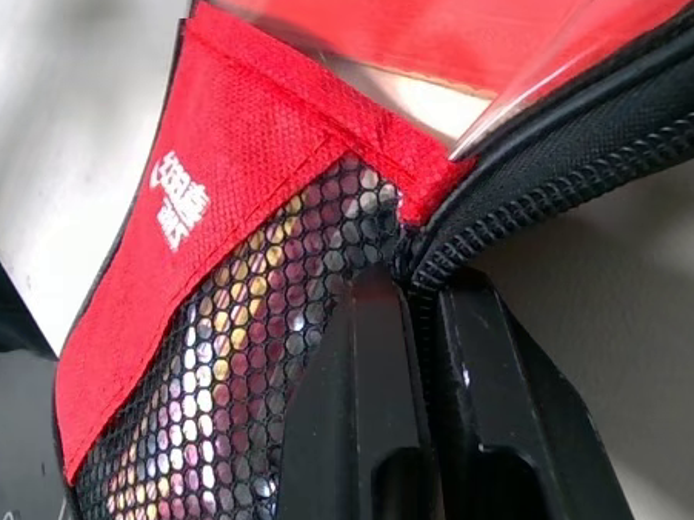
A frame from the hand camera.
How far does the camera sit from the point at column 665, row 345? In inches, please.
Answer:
3.4 inches
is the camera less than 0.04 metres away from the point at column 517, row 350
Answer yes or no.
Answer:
no
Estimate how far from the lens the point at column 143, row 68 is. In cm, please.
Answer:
21.4 centimetres
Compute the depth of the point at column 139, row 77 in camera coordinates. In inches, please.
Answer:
8.5 inches
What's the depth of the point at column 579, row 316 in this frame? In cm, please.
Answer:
9.3 centimetres
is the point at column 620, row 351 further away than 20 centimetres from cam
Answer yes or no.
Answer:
no
